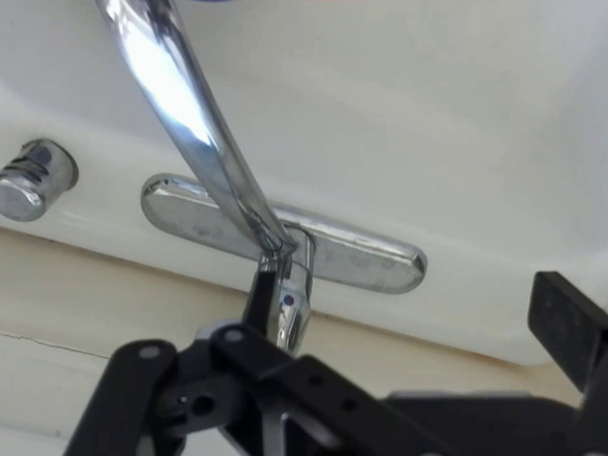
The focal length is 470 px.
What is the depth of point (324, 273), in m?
0.439
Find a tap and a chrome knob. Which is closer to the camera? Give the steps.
Tap: at (144, 21), depth ≈ 18.0 cm
Chrome knob: at (24, 188), depth ≈ 34.1 cm
Compare the depths: 18.0 < 34.1
Closer: tap
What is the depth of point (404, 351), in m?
0.511
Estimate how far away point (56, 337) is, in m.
0.408
